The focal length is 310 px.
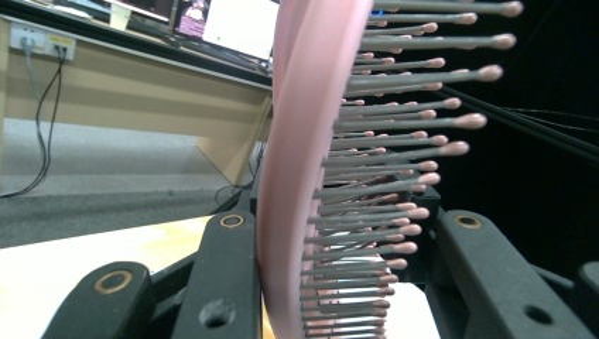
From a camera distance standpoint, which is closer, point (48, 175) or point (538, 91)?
point (538, 91)

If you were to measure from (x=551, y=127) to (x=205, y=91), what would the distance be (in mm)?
1444

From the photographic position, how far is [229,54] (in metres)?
1.799

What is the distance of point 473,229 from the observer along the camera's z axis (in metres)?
0.070

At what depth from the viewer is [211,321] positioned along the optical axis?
0.169 ft

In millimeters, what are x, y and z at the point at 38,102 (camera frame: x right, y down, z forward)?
(-990, -256, 1155)

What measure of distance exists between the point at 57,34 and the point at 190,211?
36.03 inches

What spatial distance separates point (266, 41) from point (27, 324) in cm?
195.4

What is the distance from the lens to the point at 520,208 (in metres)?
1.012

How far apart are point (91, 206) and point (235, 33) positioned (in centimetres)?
121.4

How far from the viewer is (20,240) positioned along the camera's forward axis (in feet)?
3.612

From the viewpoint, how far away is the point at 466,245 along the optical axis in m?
0.065

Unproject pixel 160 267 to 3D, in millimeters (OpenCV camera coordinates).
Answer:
(-173, 122, 379)

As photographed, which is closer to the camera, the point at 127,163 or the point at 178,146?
the point at 127,163

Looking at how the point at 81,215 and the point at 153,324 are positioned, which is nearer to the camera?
the point at 153,324

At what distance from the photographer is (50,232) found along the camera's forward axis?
46.21 inches

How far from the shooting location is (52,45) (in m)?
1.096
